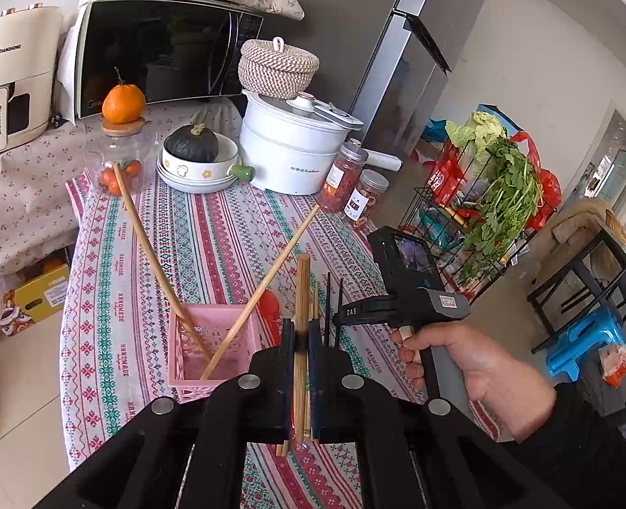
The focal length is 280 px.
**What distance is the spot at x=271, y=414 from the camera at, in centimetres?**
Estimated at 6.6 centimetres.

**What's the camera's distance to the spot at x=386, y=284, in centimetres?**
About 26.9 centimetres from the camera.

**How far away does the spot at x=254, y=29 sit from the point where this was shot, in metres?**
Roughly 0.513 metres from the viewpoint.

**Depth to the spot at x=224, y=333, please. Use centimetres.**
Roughly 25.2 centimetres from the viewpoint.

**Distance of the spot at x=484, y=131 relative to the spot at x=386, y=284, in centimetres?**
Straight line: 41.0 centimetres.

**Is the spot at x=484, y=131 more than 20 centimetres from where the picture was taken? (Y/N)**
Y

